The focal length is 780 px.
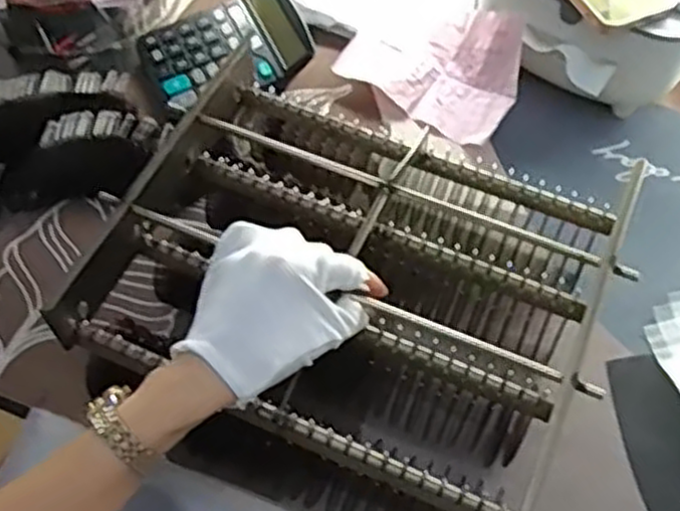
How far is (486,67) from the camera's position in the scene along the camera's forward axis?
2.308 feet

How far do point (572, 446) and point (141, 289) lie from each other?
1.083 ft

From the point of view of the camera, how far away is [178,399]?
0.40 m

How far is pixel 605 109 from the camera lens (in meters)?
0.72

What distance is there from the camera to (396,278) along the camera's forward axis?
1.832ft

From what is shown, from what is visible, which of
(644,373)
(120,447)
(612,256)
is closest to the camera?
(120,447)

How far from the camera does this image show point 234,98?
59.4cm

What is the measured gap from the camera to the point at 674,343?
573mm

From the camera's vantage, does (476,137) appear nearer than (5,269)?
No

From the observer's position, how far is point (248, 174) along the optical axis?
1.845 feet

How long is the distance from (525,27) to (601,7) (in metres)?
0.15

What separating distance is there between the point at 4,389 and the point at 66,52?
0.33 metres

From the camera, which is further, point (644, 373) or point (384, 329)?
point (644, 373)

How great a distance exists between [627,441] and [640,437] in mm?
11

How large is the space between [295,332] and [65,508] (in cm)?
14.5

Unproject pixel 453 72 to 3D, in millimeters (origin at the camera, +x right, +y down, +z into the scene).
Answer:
(105, -167, 728)

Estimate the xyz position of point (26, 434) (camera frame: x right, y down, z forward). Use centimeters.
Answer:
(-21.2, 12.1, 52.5)

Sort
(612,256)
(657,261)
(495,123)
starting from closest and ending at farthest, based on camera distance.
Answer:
(612,256), (657,261), (495,123)

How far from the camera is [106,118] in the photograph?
0.66 meters

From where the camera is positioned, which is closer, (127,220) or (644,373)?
(127,220)

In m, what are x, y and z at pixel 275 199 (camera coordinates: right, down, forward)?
(-0.046, -0.040, 0.564)

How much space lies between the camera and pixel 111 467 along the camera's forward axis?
0.39 m

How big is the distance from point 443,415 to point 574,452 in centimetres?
9.7
